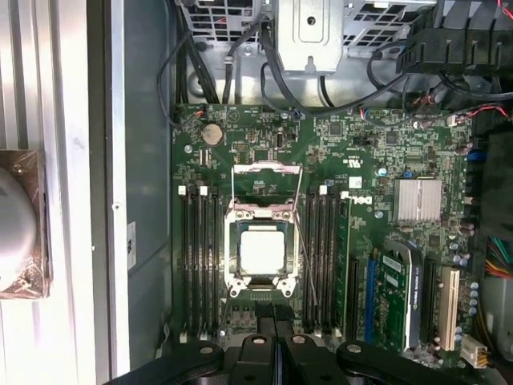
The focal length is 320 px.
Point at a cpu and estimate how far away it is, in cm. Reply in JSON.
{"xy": [262, 251], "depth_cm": 31.9}
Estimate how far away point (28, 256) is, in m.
0.329
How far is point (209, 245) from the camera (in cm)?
32.3
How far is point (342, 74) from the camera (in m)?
0.330
